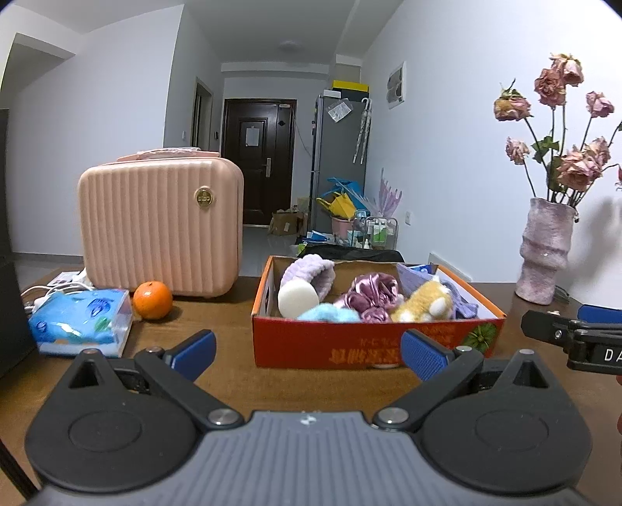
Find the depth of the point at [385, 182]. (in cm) 231.1 centimeters
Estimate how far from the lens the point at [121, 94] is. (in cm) 200.9 centimeters
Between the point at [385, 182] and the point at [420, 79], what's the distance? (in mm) 944 millimeters
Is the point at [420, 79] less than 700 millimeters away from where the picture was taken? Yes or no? No
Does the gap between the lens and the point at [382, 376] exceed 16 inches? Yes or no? No
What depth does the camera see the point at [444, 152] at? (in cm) 137.1 centimeters
